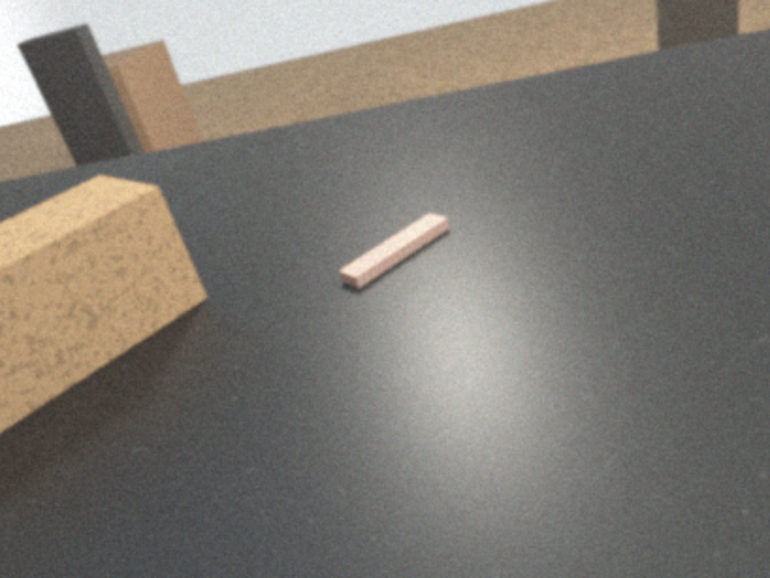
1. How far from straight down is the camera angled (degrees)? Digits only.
60
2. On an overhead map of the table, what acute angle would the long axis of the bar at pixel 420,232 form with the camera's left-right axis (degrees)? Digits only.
42
